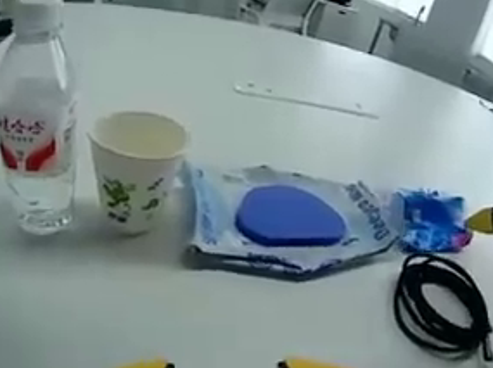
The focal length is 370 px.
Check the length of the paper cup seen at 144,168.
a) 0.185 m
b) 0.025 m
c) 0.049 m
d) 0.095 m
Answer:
d
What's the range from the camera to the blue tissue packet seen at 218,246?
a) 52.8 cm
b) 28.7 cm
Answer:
b
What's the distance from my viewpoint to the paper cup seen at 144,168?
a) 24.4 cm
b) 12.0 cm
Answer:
a
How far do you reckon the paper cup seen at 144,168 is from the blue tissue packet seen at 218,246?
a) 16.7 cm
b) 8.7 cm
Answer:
b
